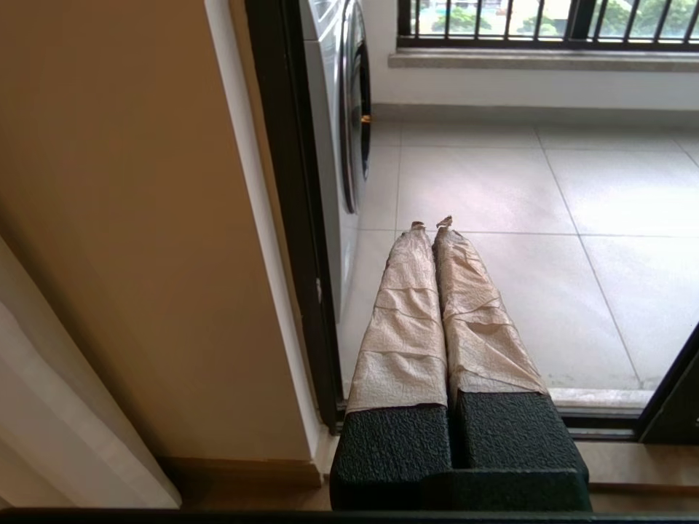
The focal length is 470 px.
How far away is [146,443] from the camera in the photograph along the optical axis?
85.6 centimetres

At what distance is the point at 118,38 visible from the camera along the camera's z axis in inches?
15.68

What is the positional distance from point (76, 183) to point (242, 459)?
23.13 inches

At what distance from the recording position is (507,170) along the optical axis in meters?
1.80

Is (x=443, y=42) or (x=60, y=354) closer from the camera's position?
(x=60, y=354)

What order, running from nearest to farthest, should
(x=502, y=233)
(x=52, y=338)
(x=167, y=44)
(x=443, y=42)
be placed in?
(x=167, y=44) < (x=52, y=338) < (x=502, y=233) < (x=443, y=42)

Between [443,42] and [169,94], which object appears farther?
[443,42]

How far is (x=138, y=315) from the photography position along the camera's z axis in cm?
62.3

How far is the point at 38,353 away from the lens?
54.0cm

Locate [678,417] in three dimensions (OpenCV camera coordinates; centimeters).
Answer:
(64.2, 30.4, 85.8)

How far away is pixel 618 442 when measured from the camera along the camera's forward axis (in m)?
0.92

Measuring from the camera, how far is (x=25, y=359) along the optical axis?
52.6 cm

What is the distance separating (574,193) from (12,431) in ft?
5.53

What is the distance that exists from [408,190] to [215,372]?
4.010 ft

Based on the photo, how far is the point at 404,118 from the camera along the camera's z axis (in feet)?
7.14

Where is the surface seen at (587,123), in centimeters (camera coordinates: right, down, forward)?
(106.8, -62.3, 203.4)

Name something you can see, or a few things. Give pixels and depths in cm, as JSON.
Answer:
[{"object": "tan wall", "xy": [105, 219], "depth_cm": 52.3}]

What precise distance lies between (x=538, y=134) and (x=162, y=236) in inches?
72.80
